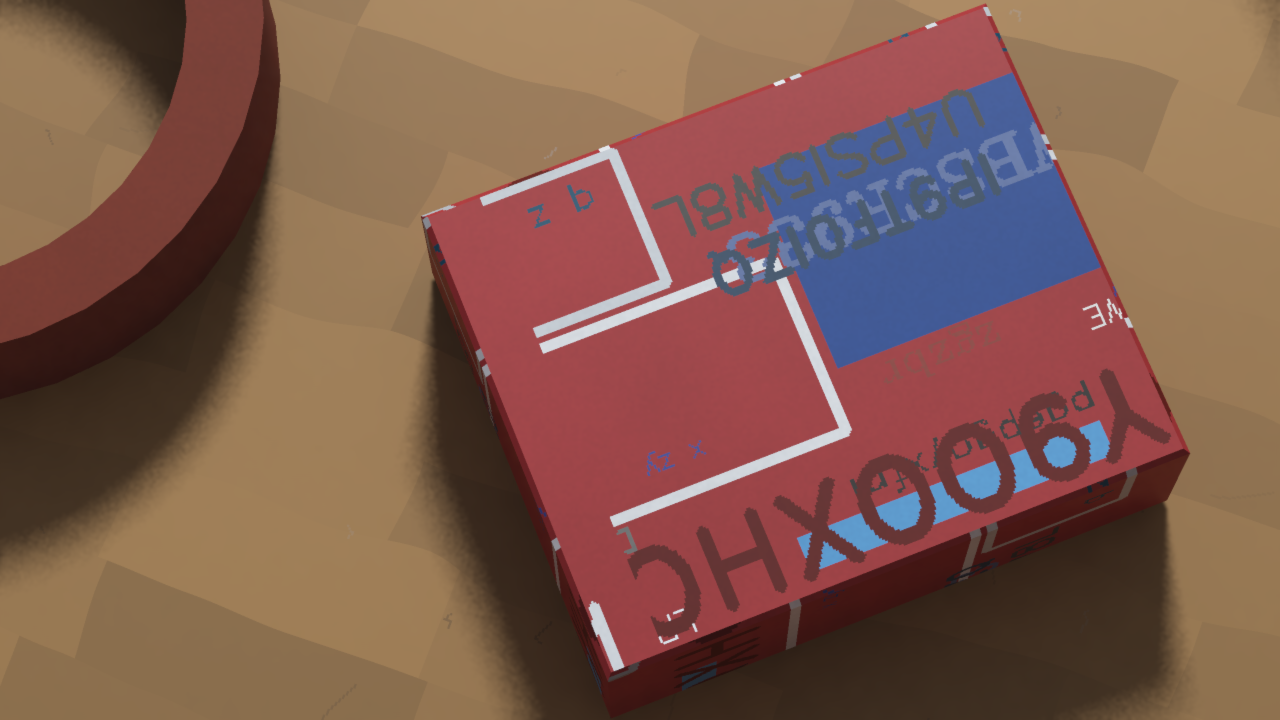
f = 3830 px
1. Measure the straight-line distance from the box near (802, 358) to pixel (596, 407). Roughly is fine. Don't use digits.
twenty-nine millimetres
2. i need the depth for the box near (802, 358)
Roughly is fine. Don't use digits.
five hundred twenty-three millimetres
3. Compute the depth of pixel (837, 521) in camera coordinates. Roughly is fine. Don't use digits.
five hundred seventeen millimetres
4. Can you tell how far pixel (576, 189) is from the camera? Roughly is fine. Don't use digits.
five hundred thirty-one millimetres
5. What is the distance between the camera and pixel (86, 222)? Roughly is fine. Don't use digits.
five hundred thirty-three millimetres
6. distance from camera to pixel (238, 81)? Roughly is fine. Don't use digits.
five hundred thirty-nine millimetres
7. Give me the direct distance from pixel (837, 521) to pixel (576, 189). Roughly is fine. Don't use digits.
fifty-nine millimetres
